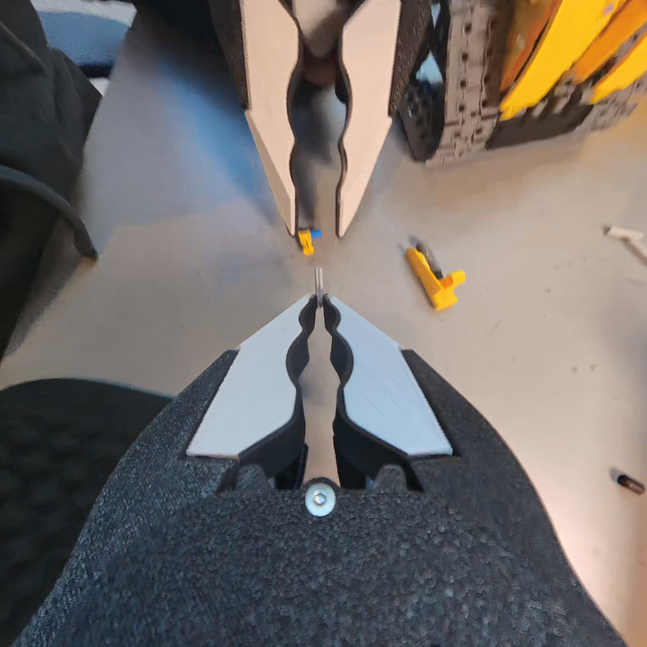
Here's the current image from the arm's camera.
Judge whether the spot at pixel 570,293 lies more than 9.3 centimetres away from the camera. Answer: Yes.
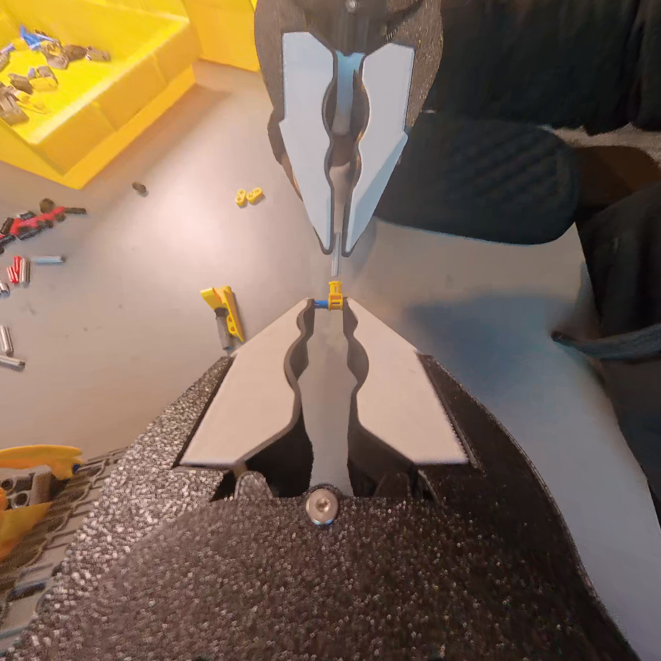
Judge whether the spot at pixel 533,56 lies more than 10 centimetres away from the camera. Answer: Yes.
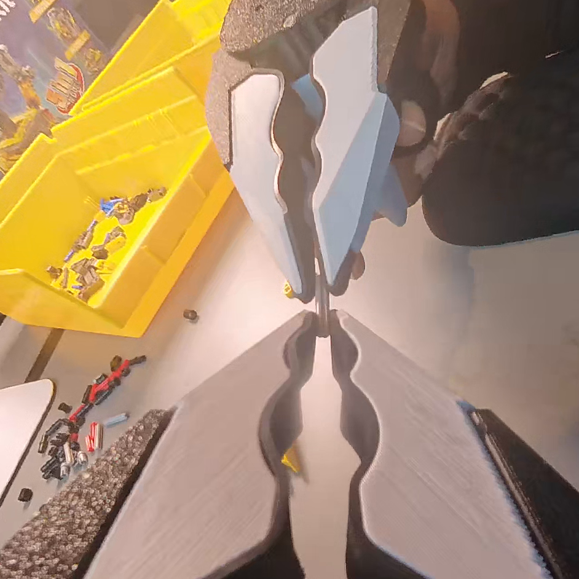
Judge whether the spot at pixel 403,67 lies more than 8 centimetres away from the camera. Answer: Yes.
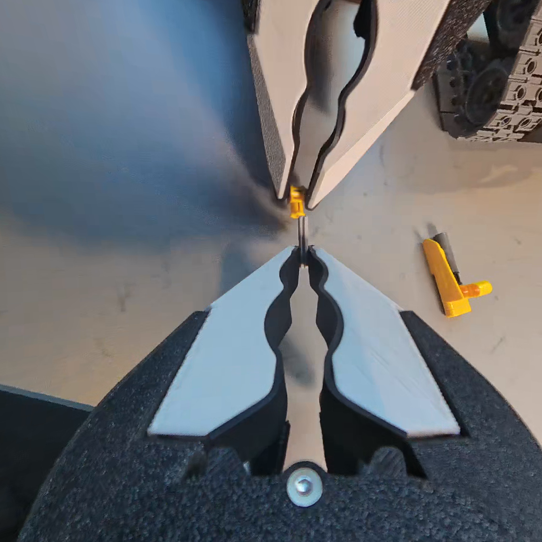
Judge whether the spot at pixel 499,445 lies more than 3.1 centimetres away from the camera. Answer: Yes.
